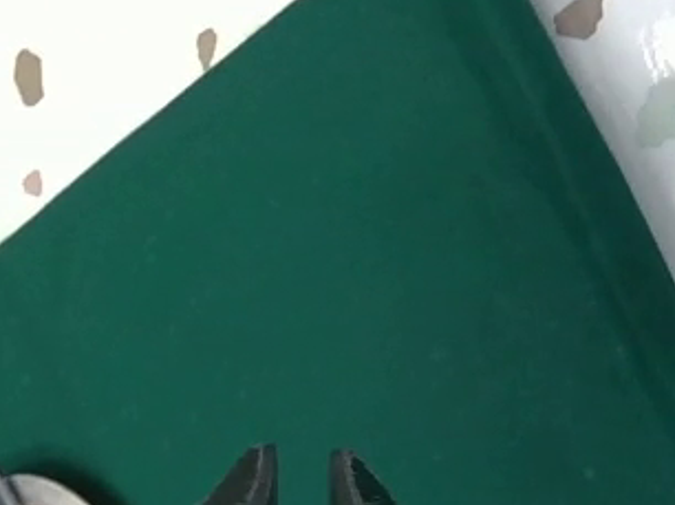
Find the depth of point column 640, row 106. 17.4 centimetres
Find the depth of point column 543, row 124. 18.2 centimetres
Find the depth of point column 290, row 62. 20.8 centimetres
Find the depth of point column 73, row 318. 26.8 centimetres
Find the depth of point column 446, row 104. 19.1 centimetres
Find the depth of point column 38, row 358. 28.3 centimetres
